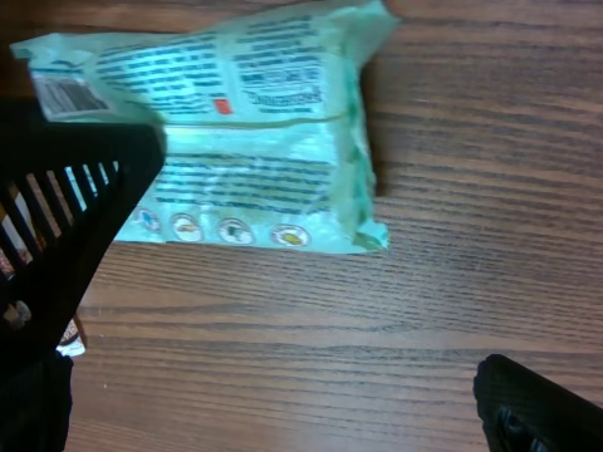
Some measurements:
If the wrist rolled 180 degrees so the camera is upside down, would the barcode show up to the right or left of the teal packet @ x=243, y=86? Answer: right
After the barcode and the teal packet @ x=243, y=86 trade places, the teal packet @ x=243, y=86 ends up on which side of where it started in the image, left or right? Answer: left
